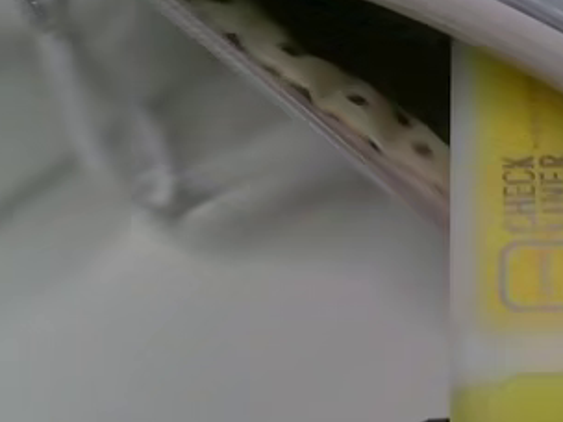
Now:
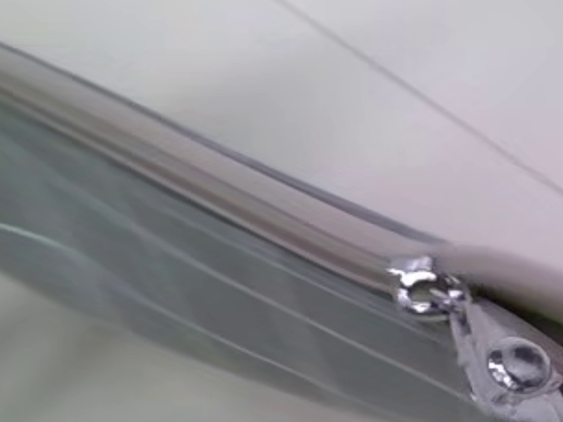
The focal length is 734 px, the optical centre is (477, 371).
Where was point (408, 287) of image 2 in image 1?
moved
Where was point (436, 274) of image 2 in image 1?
moved
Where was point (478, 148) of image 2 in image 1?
out of view
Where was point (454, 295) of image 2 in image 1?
moved
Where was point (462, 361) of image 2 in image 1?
moved
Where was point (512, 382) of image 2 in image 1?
moved
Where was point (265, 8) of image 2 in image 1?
out of view
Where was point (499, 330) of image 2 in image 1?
moved
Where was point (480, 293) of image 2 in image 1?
moved
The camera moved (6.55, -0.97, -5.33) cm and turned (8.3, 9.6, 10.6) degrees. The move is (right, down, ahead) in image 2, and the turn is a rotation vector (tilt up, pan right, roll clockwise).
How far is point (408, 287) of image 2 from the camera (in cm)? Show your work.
Match in image 1: it moved, so can't triangulate
Estimated depth ≈ 9.6 cm
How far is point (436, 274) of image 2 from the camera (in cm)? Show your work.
Match in image 1: it moved, so can't triangulate
Estimated depth ≈ 9.6 cm
